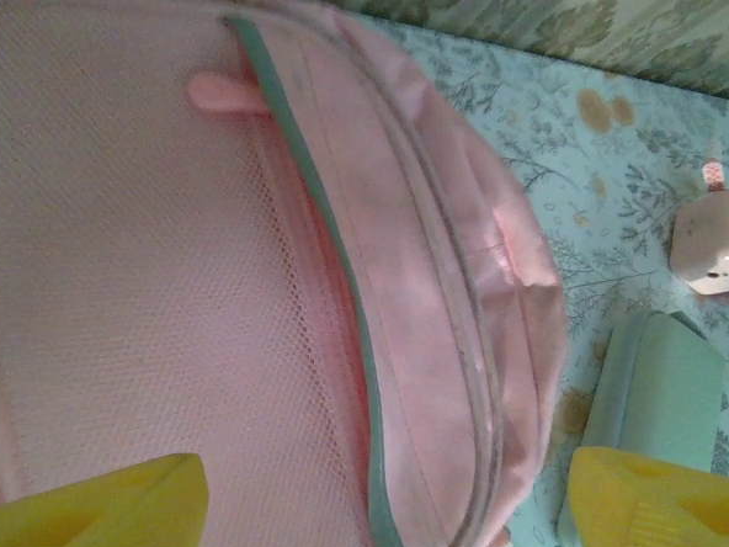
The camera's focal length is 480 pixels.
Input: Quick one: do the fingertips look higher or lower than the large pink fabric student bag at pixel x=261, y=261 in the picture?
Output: lower
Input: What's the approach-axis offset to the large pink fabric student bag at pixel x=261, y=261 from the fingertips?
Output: about 8.3 centimeters
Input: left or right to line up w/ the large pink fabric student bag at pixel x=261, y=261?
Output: left
